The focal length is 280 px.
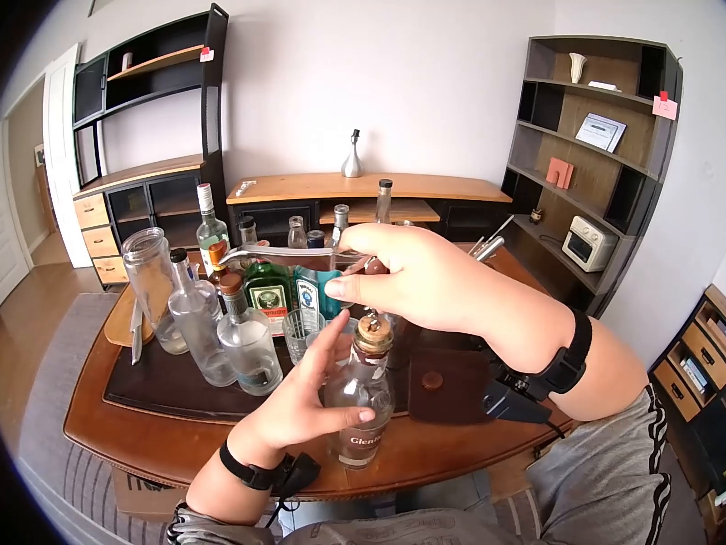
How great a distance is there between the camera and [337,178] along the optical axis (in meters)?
1.764

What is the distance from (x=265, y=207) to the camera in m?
1.469

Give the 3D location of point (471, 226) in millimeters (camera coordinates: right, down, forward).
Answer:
(772, -327, 1869)

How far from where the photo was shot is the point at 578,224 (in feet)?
4.573

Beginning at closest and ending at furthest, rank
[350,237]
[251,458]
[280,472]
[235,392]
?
1. [350,237]
2. [251,458]
3. [280,472]
4. [235,392]

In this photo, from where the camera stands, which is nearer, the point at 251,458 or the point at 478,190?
the point at 251,458

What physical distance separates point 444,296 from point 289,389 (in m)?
0.173

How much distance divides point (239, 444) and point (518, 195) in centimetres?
233.7

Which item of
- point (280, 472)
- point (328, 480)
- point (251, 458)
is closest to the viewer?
point (251, 458)

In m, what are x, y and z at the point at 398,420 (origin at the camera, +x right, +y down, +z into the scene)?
(0.056, 0.257, 0.431)

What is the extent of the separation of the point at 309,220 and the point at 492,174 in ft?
5.154

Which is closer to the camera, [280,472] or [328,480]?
[280,472]

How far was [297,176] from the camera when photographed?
168.6 centimetres

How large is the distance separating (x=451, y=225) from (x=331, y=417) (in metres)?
1.756

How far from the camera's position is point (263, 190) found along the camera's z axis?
149.1 centimetres

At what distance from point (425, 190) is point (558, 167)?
101.7 cm

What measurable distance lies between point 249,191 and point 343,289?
149.7 cm

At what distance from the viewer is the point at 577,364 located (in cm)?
15.9

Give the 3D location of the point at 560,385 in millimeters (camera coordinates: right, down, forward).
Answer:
(151, 91, 164)

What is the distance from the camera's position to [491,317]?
0.541 feet

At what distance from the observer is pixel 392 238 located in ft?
0.599

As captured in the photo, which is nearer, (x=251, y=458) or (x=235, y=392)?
(x=251, y=458)

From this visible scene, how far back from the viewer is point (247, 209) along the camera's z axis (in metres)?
1.436
